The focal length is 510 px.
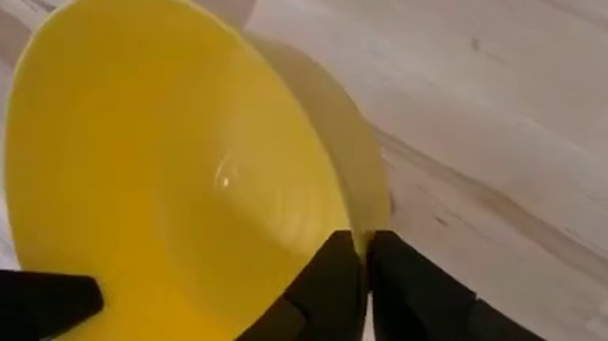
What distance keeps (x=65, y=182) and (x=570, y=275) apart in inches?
7.62

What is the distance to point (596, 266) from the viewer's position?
0.661ft

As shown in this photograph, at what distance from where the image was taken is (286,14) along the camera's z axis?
26.3cm

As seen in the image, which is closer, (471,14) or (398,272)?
(398,272)

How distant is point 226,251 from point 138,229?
0.103 ft

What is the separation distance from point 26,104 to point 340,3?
15.4cm

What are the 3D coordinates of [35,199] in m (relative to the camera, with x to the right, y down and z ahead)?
(-0.081, 0.009, 0.157)

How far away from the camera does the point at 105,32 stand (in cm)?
13.6

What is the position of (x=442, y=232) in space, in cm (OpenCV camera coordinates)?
(6.3, 2.8, 23.1)

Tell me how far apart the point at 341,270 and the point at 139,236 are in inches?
4.05

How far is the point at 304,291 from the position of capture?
0.251ft

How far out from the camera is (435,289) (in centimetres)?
7.6

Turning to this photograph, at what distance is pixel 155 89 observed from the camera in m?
0.152

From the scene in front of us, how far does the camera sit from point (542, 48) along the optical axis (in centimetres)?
20.6

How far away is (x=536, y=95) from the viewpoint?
8.22 inches

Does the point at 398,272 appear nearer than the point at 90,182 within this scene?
Yes

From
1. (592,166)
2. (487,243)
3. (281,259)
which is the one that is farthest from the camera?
(487,243)

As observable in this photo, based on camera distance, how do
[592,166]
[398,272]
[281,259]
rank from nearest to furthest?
[398,272], [281,259], [592,166]

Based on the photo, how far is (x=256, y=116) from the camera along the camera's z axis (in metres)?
0.148

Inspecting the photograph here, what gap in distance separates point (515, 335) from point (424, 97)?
17.9cm

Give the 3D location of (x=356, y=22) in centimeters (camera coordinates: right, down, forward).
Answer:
(2.5, -7.1, 24.5)

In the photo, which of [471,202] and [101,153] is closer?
[101,153]

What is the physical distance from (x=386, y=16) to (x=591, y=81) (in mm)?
93
